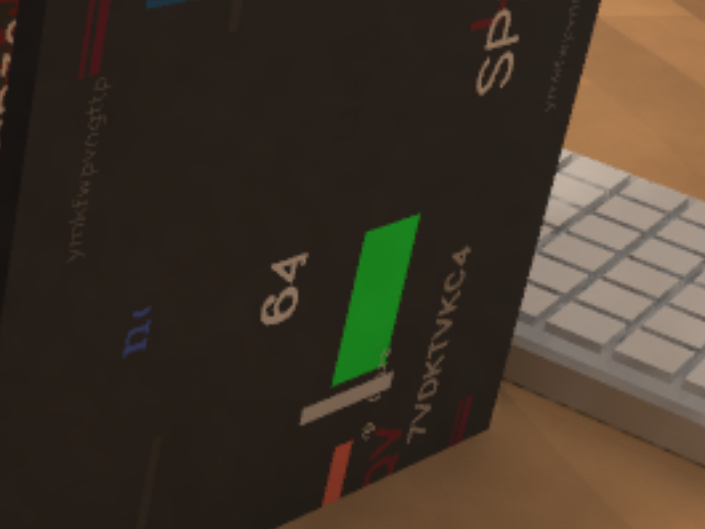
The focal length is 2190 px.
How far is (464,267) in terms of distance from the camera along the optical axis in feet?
1.673

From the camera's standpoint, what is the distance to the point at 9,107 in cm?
37.4

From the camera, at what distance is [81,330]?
0.408 m

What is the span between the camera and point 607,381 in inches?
22.24

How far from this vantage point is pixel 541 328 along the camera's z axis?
581 millimetres

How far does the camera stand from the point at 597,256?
0.620 m
